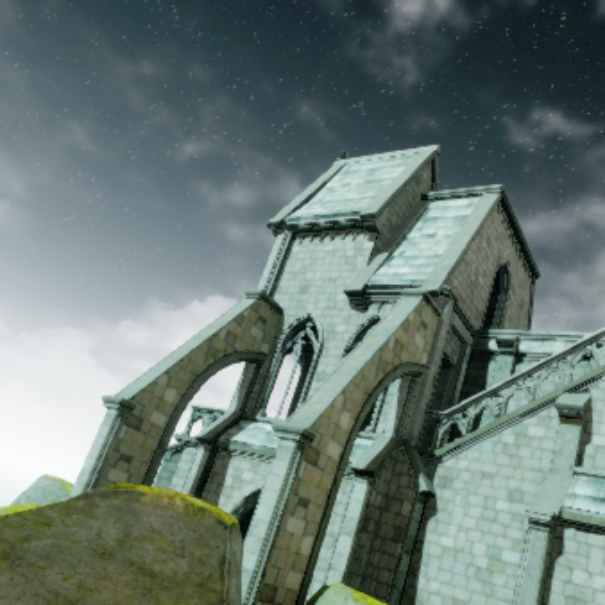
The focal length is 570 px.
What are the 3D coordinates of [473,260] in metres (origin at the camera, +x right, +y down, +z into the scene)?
(6.56, -1.52, 21.56)

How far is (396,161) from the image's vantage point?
2656 cm

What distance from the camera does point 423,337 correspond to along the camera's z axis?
59.1 feet

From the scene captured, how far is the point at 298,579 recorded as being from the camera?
1314 cm

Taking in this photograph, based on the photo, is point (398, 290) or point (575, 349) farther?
point (398, 290)

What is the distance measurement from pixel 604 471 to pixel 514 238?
13.5 meters

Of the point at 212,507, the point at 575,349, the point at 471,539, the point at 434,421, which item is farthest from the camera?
the point at 434,421

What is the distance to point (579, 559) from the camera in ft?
40.9

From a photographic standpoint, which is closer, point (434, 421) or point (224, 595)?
point (224, 595)

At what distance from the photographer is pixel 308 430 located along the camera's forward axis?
1335 cm

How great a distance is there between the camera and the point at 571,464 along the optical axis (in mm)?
14252

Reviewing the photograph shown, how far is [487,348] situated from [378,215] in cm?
653

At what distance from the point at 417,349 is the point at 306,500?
6489 mm

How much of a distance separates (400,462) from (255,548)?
6.08 m

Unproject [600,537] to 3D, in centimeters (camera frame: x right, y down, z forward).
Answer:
(719, 565, 1244)

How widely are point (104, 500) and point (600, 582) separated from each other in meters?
11.8

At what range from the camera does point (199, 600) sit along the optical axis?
5215mm

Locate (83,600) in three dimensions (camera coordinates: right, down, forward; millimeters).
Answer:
(-1883, 2592, 4880)

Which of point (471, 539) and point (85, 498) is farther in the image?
point (471, 539)

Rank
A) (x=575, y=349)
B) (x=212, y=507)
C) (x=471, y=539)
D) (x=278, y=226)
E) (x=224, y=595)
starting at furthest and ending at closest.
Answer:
1. (x=278, y=226)
2. (x=575, y=349)
3. (x=471, y=539)
4. (x=212, y=507)
5. (x=224, y=595)

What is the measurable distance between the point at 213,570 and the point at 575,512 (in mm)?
10914

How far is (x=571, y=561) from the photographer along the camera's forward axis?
12526mm

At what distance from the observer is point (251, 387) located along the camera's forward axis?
72.4 ft
